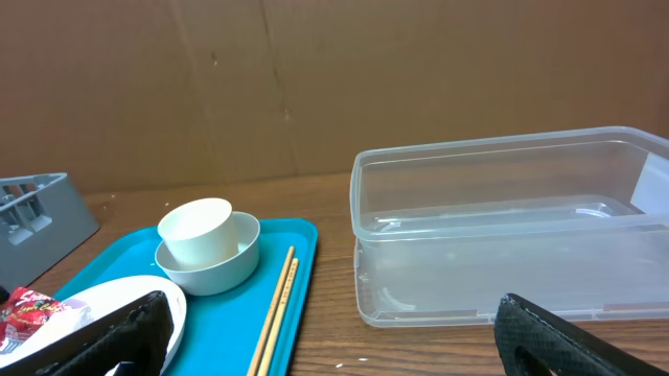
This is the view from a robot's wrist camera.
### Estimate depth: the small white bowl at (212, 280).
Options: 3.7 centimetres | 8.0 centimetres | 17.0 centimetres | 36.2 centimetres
36.2 centimetres

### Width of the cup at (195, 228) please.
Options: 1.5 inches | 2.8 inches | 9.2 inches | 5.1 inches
2.8 inches

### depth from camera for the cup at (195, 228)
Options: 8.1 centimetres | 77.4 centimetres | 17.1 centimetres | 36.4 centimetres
36.4 centimetres

